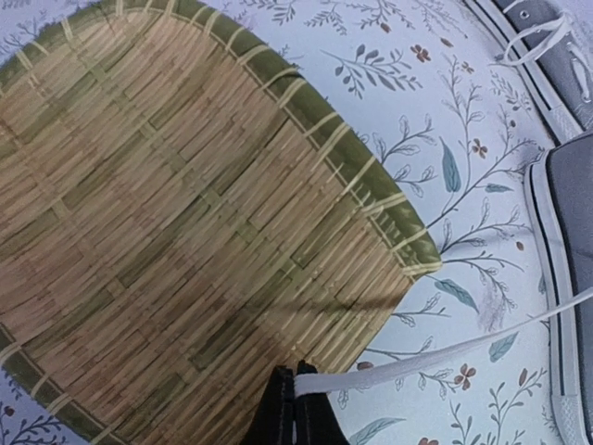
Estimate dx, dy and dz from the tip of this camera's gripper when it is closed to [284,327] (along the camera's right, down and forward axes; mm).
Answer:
(-3, -13, 13)

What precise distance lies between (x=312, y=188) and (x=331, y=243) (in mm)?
22

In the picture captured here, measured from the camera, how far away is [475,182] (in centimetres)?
17.1

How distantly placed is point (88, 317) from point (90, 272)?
0.74 inches

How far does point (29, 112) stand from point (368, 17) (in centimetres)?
22.1

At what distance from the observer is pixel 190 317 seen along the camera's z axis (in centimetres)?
10.7

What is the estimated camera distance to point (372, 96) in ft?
0.560

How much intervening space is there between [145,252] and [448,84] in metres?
0.212

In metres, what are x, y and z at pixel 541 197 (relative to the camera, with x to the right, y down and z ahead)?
(0.164, -0.014, 0.164)

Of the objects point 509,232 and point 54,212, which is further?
point 509,232

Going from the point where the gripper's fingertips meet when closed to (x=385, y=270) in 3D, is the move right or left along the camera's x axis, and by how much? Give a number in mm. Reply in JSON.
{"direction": "right", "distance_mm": 34}

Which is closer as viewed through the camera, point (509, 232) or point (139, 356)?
point (139, 356)

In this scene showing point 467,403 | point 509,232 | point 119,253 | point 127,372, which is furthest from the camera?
point 509,232

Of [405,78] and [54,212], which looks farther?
[405,78]

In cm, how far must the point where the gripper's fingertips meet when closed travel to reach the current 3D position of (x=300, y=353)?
1.1

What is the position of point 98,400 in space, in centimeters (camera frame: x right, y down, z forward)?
(-6.7, 6.3, 8.2)

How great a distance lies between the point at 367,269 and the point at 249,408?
0.215 feet

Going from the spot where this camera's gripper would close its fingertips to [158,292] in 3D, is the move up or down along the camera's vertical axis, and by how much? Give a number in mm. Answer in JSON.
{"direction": "up", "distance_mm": 24}

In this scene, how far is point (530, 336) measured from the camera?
0.152m

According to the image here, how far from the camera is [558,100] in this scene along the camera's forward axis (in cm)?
18.8

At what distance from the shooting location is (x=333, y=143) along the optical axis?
119 mm

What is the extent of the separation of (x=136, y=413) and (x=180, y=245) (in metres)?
0.066

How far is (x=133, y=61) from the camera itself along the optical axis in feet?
0.424

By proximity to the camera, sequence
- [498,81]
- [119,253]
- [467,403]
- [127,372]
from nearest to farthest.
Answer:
[127,372]
[119,253]
[467,403]
[498,81]

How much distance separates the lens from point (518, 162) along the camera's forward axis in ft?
0.611

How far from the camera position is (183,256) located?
0.384 ft

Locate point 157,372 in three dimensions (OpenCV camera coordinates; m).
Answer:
(-0.048, 0.054, 0.095)
